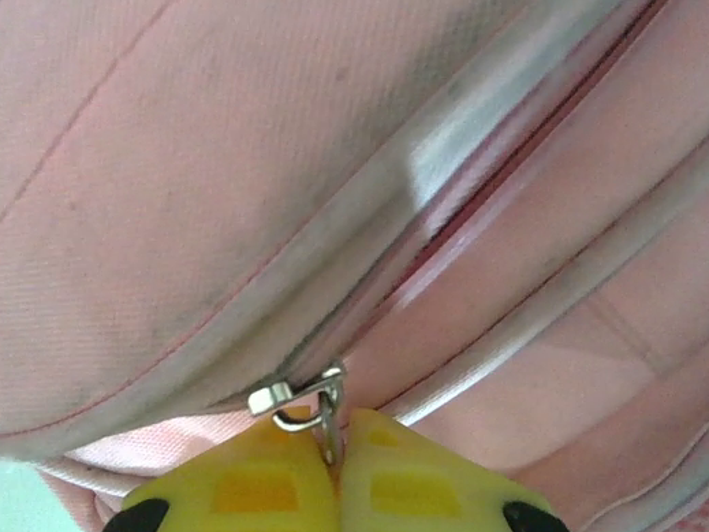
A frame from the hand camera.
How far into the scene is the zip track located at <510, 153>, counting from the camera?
Somewhere near 3.3in.
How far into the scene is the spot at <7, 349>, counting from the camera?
Somewhere near 3.3in.
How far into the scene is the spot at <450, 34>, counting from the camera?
Somewhere near 2.7in.
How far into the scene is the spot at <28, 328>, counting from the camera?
Somewhere near 3.2in.
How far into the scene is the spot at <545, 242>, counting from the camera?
Somewhere near 3.7in.
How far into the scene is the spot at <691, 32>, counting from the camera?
Somewhere near 3.3in.
